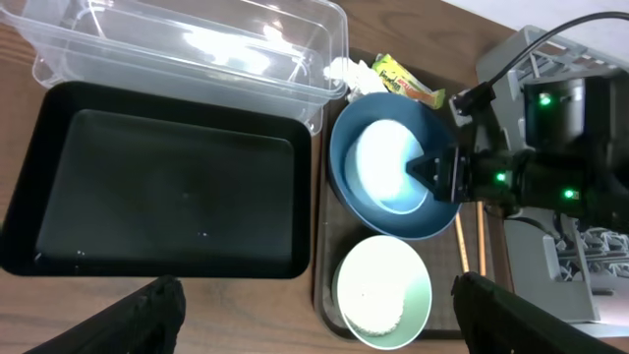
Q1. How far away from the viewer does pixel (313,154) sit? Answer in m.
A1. 0.425

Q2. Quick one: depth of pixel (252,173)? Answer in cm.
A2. 39.0

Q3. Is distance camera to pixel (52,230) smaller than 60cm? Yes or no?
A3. Yes.

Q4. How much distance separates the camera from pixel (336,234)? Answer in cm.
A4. 40.3

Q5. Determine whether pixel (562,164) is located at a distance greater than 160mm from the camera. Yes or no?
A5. Yes.

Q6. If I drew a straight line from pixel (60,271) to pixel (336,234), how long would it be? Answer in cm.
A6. 28.7

